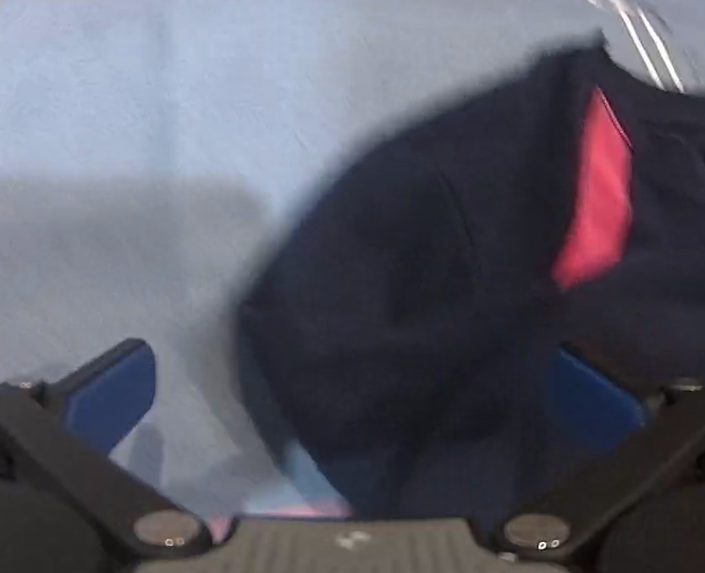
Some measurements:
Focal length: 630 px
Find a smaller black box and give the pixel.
Not in frame
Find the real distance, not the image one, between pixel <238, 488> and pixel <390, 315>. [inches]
About 2.8in
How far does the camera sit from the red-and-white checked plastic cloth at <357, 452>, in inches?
No red-and-white checked plastic cloth in view
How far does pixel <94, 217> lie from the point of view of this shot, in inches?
About 7.8in
